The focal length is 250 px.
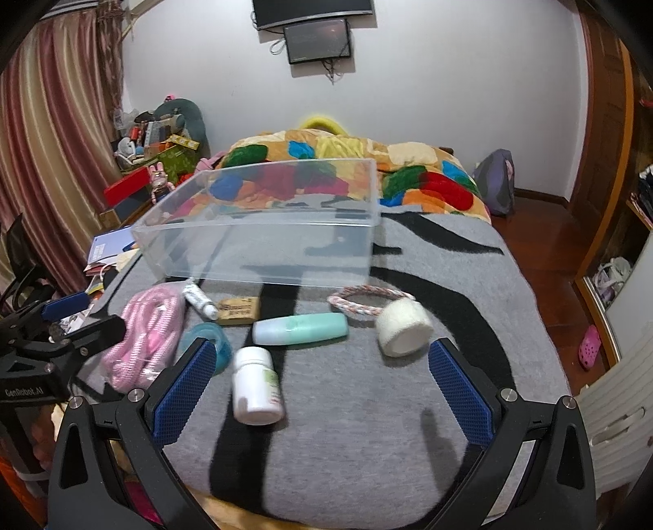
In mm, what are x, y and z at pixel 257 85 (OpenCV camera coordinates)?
(-431, -1263, 1338)

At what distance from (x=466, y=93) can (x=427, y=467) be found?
74.15 inches

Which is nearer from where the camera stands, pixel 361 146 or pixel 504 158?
pixel 361 146

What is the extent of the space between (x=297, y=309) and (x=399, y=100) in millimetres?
1665

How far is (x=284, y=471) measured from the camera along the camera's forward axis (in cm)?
11.5

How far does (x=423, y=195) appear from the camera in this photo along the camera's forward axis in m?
0.583

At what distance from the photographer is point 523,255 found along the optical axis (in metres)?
1.086

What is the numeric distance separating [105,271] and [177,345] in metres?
0.746

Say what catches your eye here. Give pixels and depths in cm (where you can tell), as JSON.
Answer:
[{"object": "white bottle", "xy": [254, 385], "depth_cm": 13.6}, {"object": "clear bin", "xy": [260, 245]}, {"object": "grey blanket", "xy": [367, 408], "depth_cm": 14.4}]

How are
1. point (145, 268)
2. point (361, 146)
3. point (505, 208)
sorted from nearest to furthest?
point (145, 268)
point (361, 146)
point (505, 208)

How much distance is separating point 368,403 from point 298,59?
1723mm

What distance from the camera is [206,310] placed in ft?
0.652

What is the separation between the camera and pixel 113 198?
897 mm

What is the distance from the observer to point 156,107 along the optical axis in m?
1.402

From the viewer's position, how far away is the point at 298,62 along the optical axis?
46.26 inches

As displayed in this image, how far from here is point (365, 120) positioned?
145.5 centimetres

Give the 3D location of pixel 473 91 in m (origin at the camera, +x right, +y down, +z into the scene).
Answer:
(1.006, -1.186, 1.118)

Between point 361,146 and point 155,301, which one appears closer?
point 155,301
